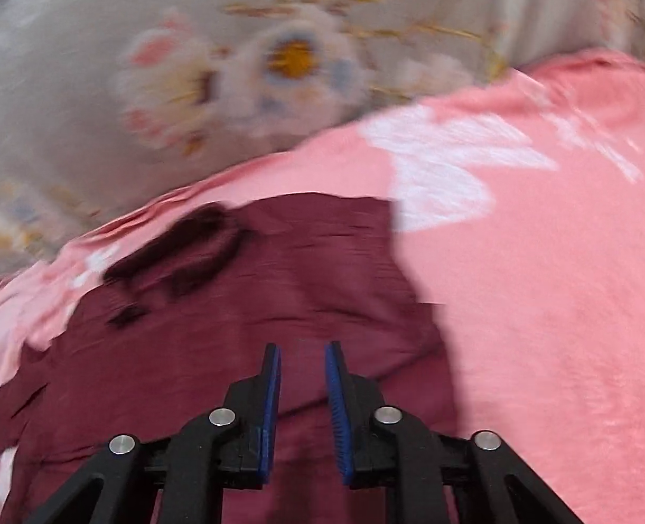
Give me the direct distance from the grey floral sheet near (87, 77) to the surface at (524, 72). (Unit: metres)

0.62 m.

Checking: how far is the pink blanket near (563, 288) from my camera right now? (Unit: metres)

0.17 m.

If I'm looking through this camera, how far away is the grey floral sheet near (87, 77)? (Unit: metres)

0.30 m.

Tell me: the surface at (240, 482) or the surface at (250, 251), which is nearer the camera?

The surface at (240, 482).

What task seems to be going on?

The gripper seems to be handling or folding a piece of clothing.

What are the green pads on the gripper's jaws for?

The pads on the jaws are blue, not green, and they look like ridged surfaces for gripping.

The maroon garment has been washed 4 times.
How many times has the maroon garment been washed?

4 times

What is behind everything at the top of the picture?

It is a greyish fabric with a floral pattern.

